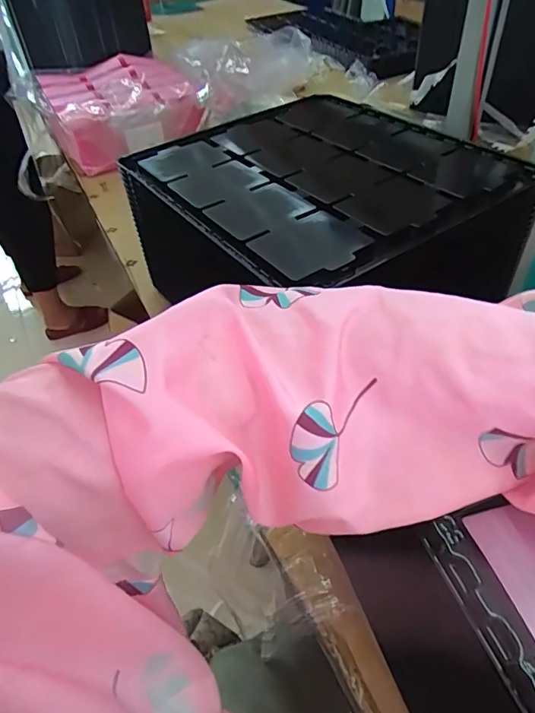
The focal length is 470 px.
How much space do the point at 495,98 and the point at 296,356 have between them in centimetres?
103.3

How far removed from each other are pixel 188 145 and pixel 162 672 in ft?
1.828

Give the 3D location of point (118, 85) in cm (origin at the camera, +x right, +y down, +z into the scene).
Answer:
(-31.6, -57.6, 98.9)

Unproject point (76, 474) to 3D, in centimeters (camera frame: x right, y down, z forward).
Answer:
(-7.3, 4.5, 17.7)

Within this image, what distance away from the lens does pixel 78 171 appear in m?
1.017

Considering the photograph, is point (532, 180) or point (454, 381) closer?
point (454, 381)

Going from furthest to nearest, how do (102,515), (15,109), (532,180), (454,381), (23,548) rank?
(15,109) > (532,180) > (454,381) > (102,515) > (23,548)

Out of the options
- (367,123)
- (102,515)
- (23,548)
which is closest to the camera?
(23,548)

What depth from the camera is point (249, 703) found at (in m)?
0.502

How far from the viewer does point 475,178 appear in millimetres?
522

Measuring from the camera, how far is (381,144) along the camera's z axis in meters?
0.577

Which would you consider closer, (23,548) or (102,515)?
(23,548)

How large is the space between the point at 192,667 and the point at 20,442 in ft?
0.507

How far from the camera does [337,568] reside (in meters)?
0.420

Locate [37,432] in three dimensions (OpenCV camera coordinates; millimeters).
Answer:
(-85, 28, 173)

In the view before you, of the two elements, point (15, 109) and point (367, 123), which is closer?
point (367, 123)

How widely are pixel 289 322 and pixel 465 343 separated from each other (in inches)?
3.14

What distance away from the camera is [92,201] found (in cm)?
93.7

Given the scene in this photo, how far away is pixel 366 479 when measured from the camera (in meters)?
0.219

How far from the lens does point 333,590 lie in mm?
410

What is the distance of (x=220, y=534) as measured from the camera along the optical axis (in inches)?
18.84

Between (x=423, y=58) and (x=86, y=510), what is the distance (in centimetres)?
126.2
